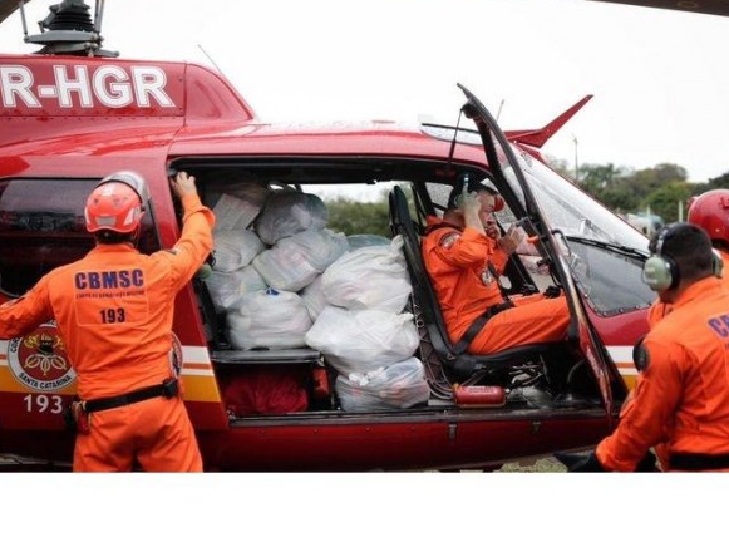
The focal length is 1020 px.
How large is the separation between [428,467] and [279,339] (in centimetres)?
110

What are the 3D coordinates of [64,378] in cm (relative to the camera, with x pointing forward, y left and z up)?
(527, 155, -54)

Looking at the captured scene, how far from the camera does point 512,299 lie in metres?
6.58

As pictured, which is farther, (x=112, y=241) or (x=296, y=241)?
(x=296, y=241)

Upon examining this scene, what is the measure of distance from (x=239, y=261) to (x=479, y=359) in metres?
1.49

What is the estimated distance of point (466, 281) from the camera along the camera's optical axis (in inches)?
231

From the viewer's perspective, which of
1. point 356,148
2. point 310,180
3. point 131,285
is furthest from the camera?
point 310,180

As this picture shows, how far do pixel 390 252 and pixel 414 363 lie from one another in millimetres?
701

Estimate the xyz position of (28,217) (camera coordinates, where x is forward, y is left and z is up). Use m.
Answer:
(5.35, 1.77, 0.29)

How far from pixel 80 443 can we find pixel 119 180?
1258 millimetres

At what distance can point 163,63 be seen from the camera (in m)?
6.07

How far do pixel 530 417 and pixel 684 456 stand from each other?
5.11 feet

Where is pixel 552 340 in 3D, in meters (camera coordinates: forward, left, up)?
(5.71, -1.05, -0.38)

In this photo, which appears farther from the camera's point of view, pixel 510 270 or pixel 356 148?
pixel 510 270

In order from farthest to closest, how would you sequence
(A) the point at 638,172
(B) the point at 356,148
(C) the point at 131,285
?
(A) the point at 638,172
(B) the point at 356,148
(C) the point at 131,285

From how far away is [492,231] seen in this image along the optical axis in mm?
6084

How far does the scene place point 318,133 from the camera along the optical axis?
565cm

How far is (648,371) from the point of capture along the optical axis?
12.6 feet

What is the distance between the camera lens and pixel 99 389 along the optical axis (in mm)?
4673

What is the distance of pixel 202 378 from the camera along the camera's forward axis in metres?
5.22

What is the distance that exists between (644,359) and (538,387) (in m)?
2.27

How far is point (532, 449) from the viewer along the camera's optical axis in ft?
18.4

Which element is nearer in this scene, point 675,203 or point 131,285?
point 131,285
